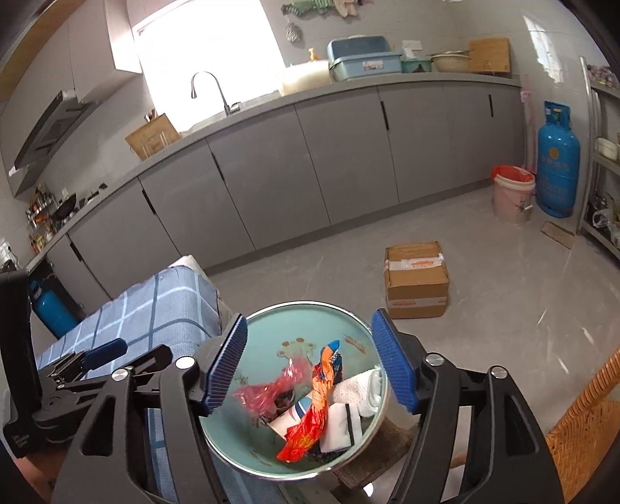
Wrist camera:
distance from camera to the point at (260, 227) - 122.7 cm
the point at (437, 375) depth value - 6.9 cm
true distance the point at (260, 227) to the point at (479, 301) - 106.7 cm
the point at (491, 147) distance to camera - 108.3 cm
the point at (188, 233) depth estimate - 117.7 cm
camera-nearest of the point at (212, 106) and the point at (396, 64) - the point at (396, 64)
